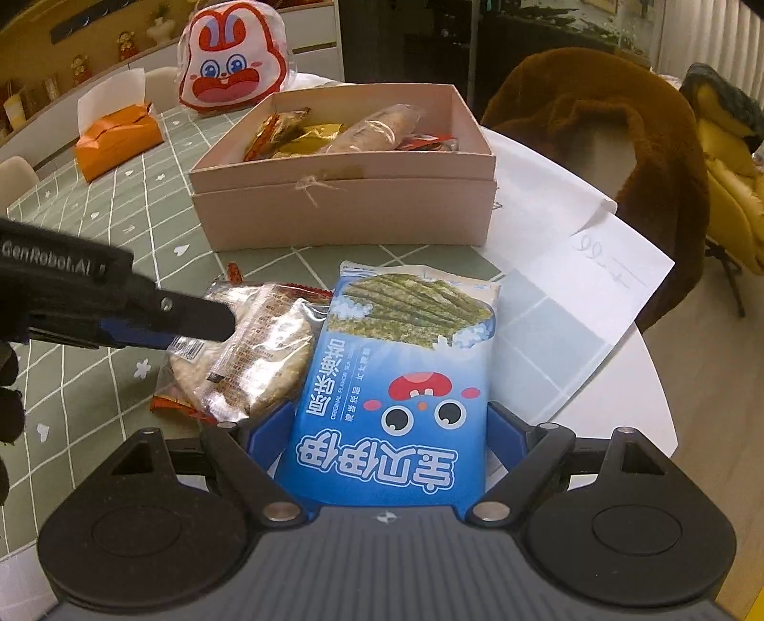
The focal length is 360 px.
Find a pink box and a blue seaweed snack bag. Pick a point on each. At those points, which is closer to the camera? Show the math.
Pink box: pixel (344, 210), depth ≈ 21.4 cm
Blue seaweed snack bag: pixel (406, 373), depth ≈ 13.6 cm
Depths: 13.6 < 21.4
Closer: blue seaweed snack bag
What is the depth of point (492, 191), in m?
0.199
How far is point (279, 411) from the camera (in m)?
0.118
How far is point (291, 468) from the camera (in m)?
0.115
